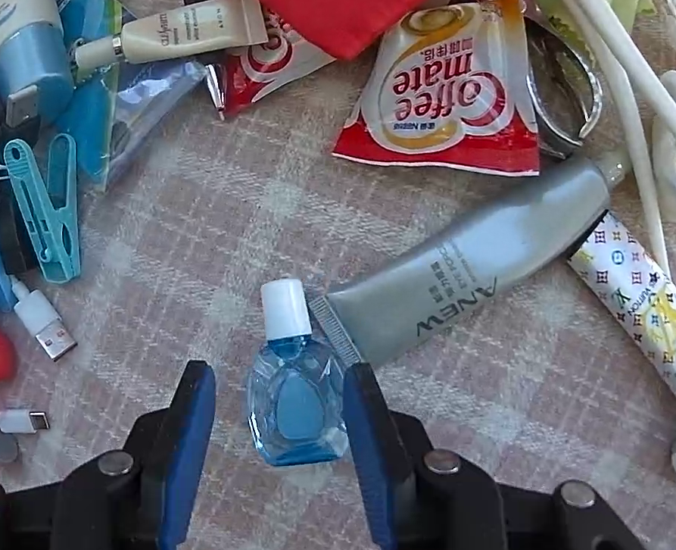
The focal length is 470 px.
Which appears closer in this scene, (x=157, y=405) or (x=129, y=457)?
(x=129, y=457)

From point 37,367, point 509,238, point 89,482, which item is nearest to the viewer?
point 89,482

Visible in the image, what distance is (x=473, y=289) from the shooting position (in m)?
0.125

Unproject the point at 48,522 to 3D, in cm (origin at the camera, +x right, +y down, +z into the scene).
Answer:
(-4.7, 4.3, 5.9)

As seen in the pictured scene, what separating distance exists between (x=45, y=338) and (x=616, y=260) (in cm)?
18.7

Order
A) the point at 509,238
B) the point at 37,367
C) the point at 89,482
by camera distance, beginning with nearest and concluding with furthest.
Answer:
the point at 89,482
the point at 509,238
the point at 37,367

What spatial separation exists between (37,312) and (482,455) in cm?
15.7

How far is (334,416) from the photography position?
0.124m

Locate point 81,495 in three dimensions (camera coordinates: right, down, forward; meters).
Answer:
(-0.040, 0.037, 0.062)

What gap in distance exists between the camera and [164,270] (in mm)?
144

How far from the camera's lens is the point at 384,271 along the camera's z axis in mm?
131

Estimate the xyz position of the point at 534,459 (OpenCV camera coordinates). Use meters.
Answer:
(0.062, 0.057, 0.129)

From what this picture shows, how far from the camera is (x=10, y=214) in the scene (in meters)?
0.132

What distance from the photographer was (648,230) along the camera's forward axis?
0.123 metres

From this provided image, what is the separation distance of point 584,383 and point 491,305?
40 millimetres

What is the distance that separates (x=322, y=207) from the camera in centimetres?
14.0

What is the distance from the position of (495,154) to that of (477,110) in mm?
14

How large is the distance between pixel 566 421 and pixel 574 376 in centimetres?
1.4

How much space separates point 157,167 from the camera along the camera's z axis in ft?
0.482

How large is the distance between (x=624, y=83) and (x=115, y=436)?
0.197 metres

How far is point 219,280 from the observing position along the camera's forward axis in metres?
0.142

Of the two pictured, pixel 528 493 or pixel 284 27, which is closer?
pixel 528 493

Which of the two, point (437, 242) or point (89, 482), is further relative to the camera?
point (437, 242)
